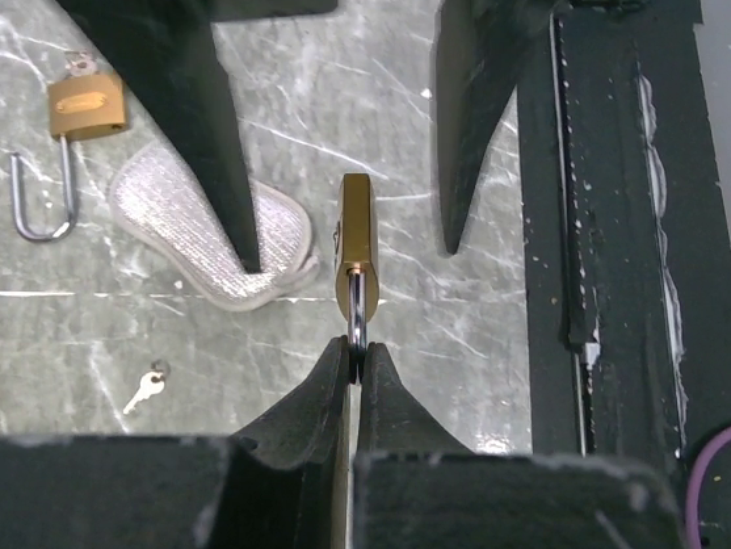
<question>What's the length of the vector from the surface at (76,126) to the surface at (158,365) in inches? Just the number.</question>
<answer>7.6</answer>
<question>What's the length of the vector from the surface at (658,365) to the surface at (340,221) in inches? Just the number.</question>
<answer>12.3</answer>
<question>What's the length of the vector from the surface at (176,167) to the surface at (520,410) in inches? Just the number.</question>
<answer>12.0</answer>
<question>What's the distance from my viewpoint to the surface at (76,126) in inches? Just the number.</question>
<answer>15.7</answer>
